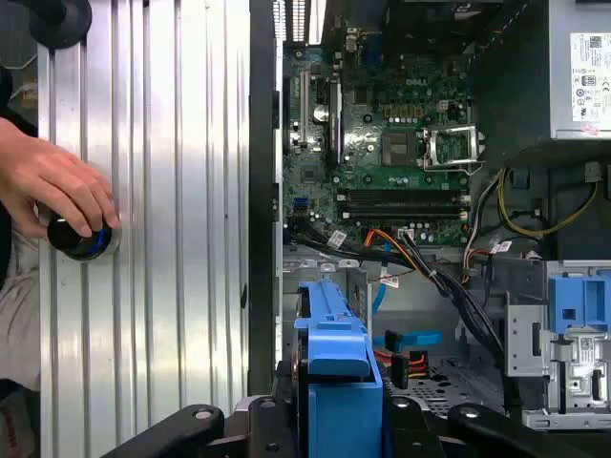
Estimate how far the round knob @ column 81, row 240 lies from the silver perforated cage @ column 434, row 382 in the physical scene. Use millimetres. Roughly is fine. 430 mm
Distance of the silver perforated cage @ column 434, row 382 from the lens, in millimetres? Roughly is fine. 420 mm
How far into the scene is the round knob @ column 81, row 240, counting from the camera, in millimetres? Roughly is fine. 430 mm
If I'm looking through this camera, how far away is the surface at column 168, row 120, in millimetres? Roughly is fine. 482 mm
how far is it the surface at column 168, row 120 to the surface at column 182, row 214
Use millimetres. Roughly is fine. 121 mm
